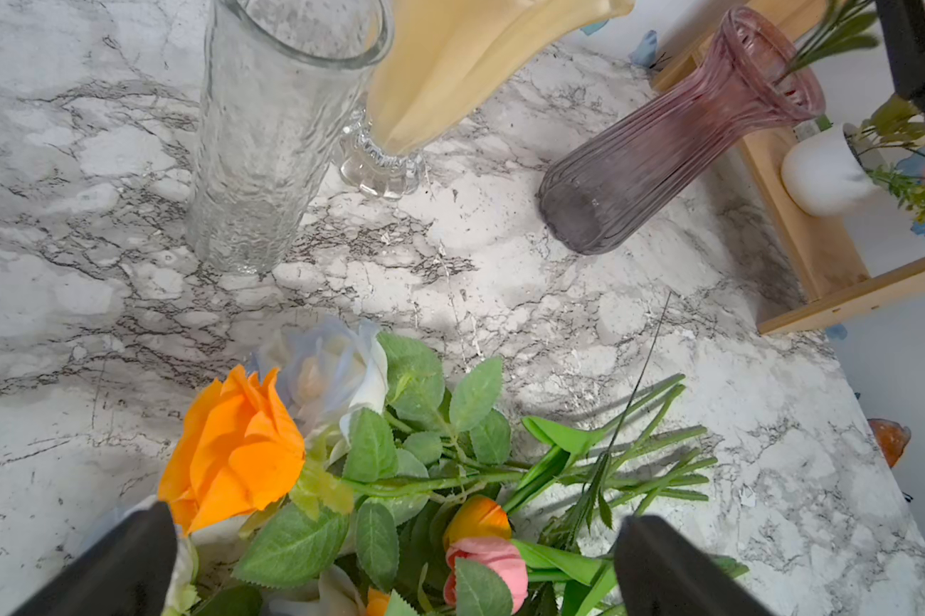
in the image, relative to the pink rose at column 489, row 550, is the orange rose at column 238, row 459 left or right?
Left
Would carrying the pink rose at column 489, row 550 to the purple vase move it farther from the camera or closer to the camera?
Farther
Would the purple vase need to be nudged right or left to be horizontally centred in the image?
Left
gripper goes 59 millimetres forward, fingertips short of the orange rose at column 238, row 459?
Yes
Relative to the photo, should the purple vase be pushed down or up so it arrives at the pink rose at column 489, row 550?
Down
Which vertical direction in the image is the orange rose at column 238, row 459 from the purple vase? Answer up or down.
Down
